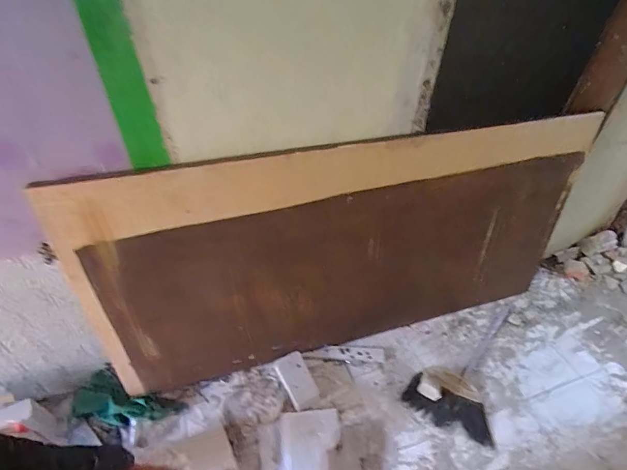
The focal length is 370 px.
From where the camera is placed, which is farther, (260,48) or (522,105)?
(522,105)

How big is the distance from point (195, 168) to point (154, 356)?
80.0cm

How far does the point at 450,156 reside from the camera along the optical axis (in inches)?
48.40

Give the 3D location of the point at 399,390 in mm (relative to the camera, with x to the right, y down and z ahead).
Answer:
(341, 620, 1458)

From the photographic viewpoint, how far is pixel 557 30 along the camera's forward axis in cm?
122.3

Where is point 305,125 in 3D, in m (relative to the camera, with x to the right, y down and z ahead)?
(-0.029, -0.390, 1.302)

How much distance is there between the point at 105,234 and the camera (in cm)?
98.5

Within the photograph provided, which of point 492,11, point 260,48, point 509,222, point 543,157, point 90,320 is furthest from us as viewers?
point 509,222

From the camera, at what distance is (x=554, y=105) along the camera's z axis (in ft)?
4.783

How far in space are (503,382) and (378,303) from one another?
579 mm

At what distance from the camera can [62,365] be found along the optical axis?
1309 millimetres

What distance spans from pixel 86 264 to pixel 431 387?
128.7 cm

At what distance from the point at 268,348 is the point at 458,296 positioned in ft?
2.958

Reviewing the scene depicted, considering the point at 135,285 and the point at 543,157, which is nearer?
the point at 135,285

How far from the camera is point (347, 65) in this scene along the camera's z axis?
35.37 inches

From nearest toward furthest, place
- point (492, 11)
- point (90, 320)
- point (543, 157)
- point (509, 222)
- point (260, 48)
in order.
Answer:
point (260, 48)
point (492, 11)
point (90, 320)
point (543, 157)
point (509, 222)

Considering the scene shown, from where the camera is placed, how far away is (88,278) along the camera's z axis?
107.5 centimetres

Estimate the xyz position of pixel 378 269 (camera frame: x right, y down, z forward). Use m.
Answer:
(0.271, 0.144, 1.526)

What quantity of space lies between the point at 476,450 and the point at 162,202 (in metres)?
1.335

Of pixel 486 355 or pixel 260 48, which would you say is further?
pixel 486 355

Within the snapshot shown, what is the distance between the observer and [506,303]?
1.776 m

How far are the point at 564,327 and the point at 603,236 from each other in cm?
68.6

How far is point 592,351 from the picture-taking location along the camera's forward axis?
1.598 meters
